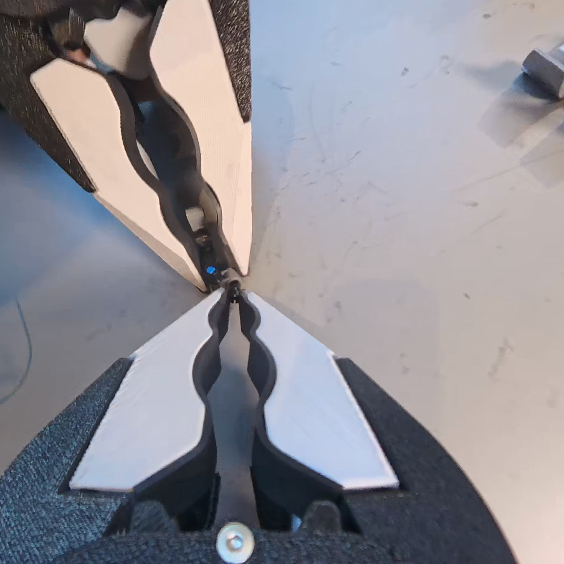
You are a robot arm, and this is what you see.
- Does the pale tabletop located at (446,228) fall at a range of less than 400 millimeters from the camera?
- yes
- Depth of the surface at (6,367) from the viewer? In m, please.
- approx. 0.162 meters
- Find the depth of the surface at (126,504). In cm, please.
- approx. 5.3 centimeters
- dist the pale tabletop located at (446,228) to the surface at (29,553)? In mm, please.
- approx. 183 millimeters
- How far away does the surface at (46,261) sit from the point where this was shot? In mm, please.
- approx. 185 millimeters
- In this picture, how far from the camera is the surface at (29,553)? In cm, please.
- approx. 4.3 centimeters
